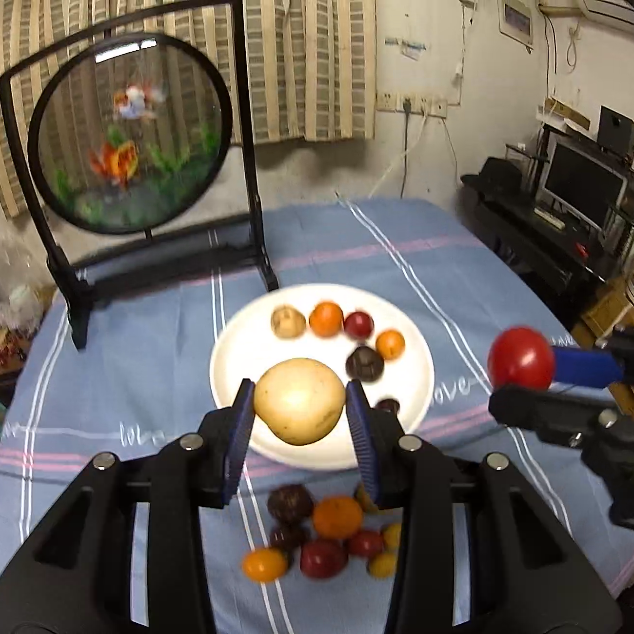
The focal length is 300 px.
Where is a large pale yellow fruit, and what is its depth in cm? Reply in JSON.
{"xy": [298, 397], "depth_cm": 10.5}
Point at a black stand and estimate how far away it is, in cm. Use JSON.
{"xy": [81, 293], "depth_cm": 41.4}
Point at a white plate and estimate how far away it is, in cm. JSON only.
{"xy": [246, 350], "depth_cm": 36.5}
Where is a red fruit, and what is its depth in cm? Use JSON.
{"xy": [520, 353], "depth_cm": 8.9}
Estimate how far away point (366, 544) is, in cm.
19.2
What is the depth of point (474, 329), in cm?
37.6
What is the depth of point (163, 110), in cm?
29.6
